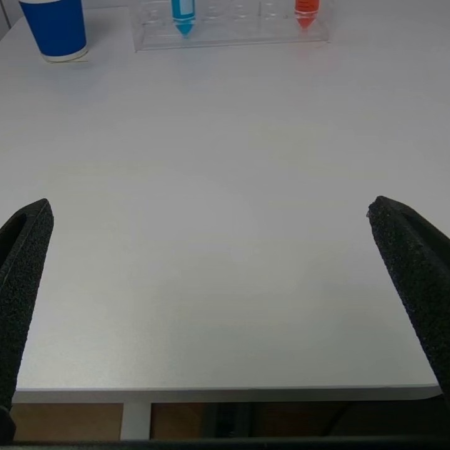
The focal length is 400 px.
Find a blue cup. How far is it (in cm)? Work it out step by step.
Position in the image: (61, 39)
Edges: (32, 32), (84, 26)
Size in pixels = sqrt((84 - 32)**2 + (32 - 26)**2) = 52 px
Physical size ~ 6.2 cm
Distance = focal length * physical size / size in pixels = 400 * 6.2 / 52 = 47.7 cm
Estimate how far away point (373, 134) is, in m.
0.36
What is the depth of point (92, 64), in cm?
49.7
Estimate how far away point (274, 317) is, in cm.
24.1
